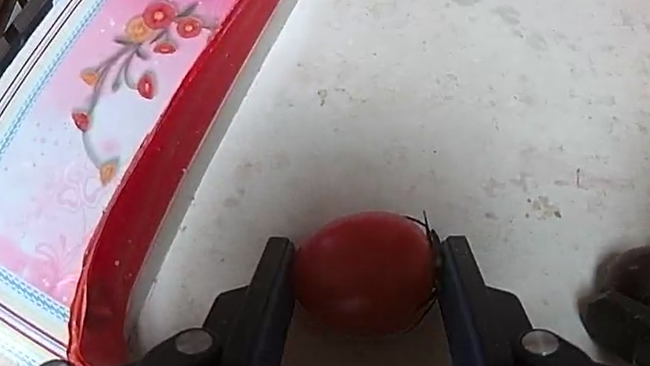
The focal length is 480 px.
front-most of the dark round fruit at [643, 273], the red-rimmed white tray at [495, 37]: the dark round fruit
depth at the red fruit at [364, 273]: 10 cm
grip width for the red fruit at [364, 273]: 3 cm
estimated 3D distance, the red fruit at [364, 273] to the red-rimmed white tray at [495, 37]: 11 cm
